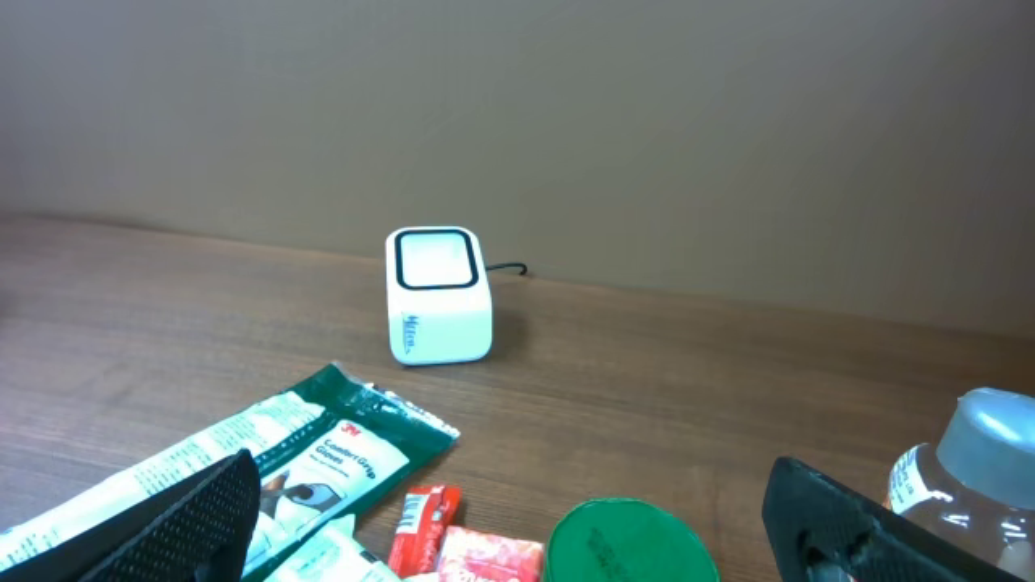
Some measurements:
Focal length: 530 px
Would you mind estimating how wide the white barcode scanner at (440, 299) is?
Around 8.7 centimeters.
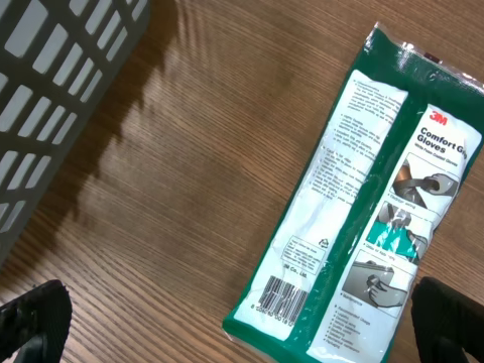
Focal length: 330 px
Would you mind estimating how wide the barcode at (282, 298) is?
Around 3.5 centimeters.
